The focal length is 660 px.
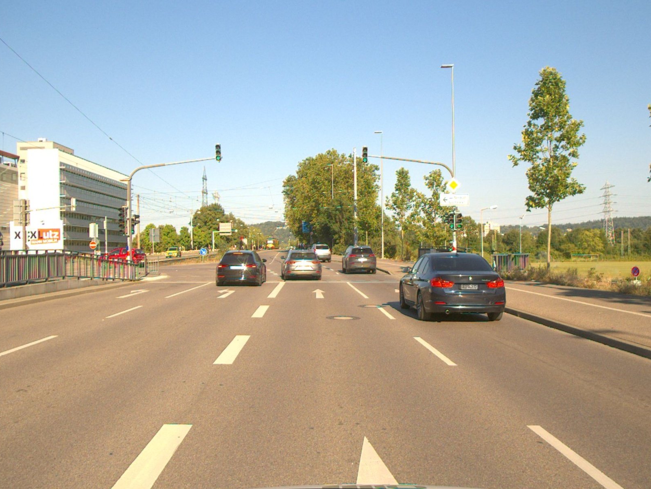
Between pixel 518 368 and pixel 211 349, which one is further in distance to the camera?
pixel 211 349

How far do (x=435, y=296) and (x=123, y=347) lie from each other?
621 cm

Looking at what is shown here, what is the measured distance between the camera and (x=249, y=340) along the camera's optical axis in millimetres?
11211

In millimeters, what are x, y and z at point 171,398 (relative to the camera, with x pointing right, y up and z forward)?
(-1573, -1501, 6768)

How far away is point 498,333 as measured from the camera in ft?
39.8

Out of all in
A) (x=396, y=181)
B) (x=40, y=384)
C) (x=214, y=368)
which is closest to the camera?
(x=40, y=384)

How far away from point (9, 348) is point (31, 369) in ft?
6.66

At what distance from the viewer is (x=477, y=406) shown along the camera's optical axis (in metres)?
6.47

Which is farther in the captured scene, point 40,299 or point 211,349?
point 40,299

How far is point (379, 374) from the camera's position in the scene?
816cm

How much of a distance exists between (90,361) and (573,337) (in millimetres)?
7945

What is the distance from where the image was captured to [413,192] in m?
61.7

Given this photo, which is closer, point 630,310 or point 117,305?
point 630,310

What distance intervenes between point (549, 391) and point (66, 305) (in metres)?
14.2

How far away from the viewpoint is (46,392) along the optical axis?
23.0 feet

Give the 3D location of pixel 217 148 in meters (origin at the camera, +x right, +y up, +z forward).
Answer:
(-5.63, 4.76, 34.26)

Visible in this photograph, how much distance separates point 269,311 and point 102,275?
39.8 feet

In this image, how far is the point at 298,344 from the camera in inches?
417

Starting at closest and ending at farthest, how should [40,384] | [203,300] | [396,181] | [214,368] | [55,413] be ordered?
[55,413] → [40,384] → [214,368] → [203,300] → [396,181]

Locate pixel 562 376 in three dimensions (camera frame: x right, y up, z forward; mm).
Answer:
(2898, -1533, 7975)

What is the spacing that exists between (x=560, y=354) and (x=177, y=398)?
5.71 m

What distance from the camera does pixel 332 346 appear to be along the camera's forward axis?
33.9ft

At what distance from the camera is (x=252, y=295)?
862 inches
